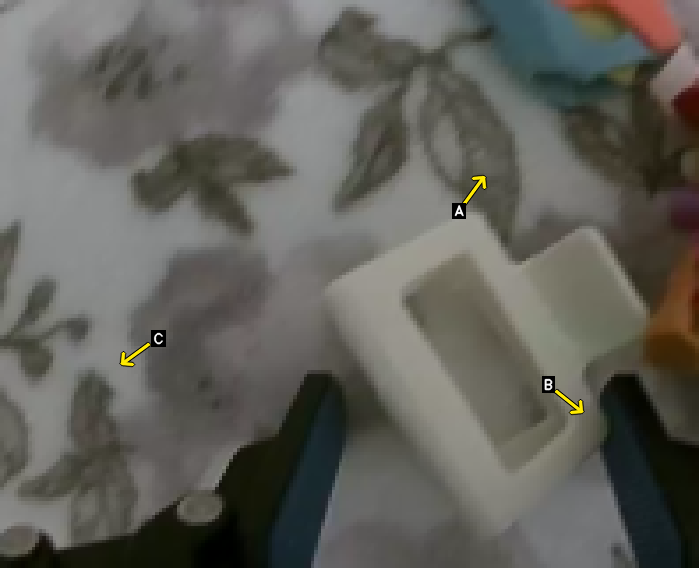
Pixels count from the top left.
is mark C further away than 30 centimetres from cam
Nope.
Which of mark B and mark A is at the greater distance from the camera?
Mark A is farther.
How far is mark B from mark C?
Somewhere around 9.6 centimetres.
